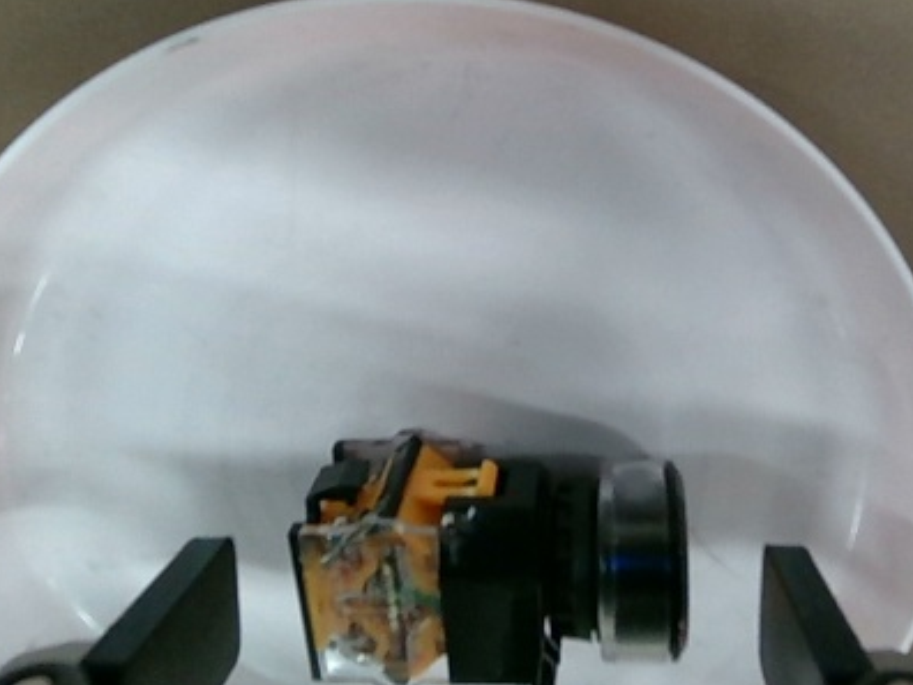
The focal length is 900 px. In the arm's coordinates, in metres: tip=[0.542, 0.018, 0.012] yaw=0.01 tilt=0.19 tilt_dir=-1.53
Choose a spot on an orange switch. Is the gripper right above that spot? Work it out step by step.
Orange switch: at (478, 559)
Spot straight below the gripper: (507, 566)
Gap right in the picture ≈ -0.003 m
Gap up in the picture ≈ 0.013 m
Picture right, in the arm's axes = (cos(yaw), sin(yaw)) = (cos(0.01), sin(0.01)) = (1.000, 0.010)
Picture up, in the arm's axes = (-sin(yaw), cos(yaw)) = (-0.010, 1.000)
Move = gap right × picture right + gap up × picture up = -0.003 × (1.000, 0.010) + 0.013 × (-0.010, 1.000) = (-0.003, 0.013) m
New position = tip + move = (0.542, 0.018) + (-0.003, 0.013) = (0.539, 0.031) m
Distance to move = √((-0.003)² + 0.013²) = 0.013 m
Lined up (within 0.02 m)? 0.013 < 0.02, so yes
